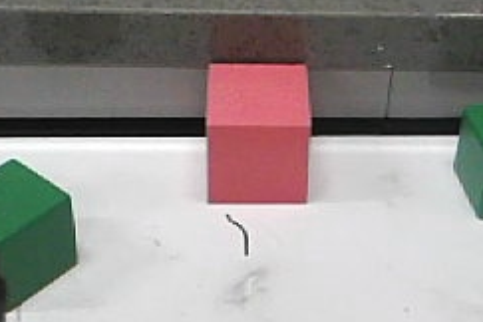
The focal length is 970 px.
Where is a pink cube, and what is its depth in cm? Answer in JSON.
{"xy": [259, 102], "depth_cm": 56.1}
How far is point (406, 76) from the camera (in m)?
0.617
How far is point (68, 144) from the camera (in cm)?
61.8
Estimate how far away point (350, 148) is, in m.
0.626
